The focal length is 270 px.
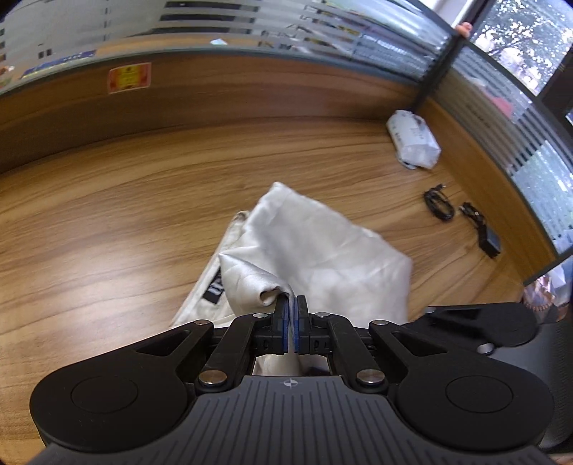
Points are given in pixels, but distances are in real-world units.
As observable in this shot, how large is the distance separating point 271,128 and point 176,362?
494 millimetres

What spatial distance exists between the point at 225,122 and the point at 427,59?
56.1 centimetres

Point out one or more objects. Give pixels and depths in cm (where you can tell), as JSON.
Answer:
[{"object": "table", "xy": [107, 233], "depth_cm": 28.3}, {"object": "wrapped packet", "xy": [413, 144], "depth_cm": 53.1}, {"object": "cables", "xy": [438, 204]}, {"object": "white garment", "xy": [322, 250], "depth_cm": 33.8}]

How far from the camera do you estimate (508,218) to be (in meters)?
0.55

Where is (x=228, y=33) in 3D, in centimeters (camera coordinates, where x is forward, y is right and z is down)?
(31.7, -9.2, -33.6)

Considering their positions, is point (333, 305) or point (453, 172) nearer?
point (333, 305)

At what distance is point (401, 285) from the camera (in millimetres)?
352

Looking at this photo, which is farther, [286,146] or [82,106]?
[286,146]

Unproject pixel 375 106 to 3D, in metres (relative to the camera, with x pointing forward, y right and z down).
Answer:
(0.601, 0.225, -0.363)

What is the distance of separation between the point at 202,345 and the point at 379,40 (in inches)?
24.94

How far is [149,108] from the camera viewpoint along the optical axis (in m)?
0.35

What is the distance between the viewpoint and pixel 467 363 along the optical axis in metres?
0.06

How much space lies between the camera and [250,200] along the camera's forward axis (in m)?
0.37

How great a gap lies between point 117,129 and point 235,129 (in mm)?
214

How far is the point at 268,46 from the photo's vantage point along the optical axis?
370 mm

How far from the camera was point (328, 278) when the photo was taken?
1.066 feet

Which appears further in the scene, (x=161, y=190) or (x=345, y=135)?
(x=345, y=135)

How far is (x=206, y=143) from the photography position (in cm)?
41.4
